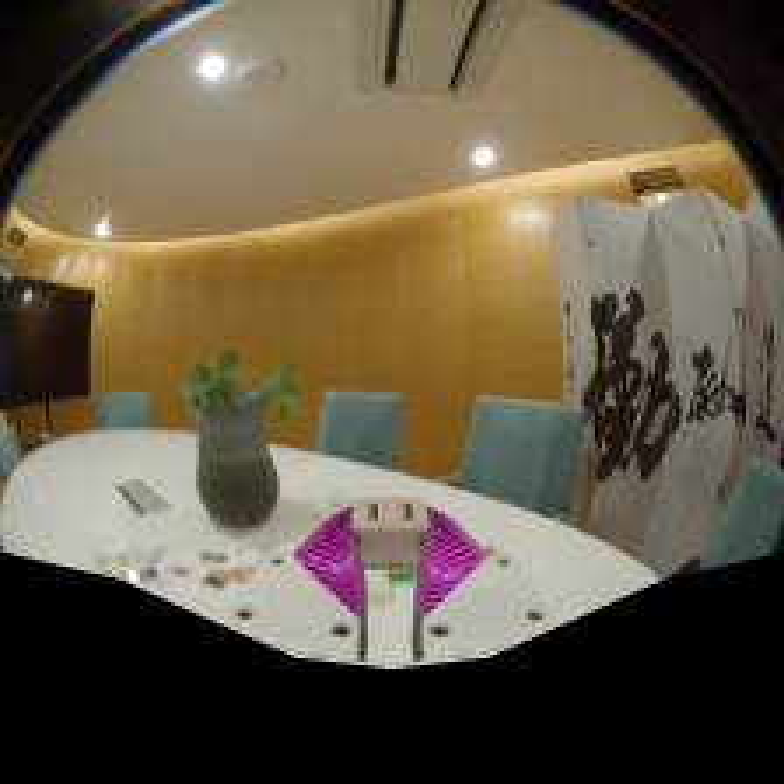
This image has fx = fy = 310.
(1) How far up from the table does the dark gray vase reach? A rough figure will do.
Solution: About 10 inches.
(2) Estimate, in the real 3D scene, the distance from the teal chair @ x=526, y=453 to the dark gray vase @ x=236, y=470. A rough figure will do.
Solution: About 37 inches.
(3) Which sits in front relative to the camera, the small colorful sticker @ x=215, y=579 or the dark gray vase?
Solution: The small colorful sticker.
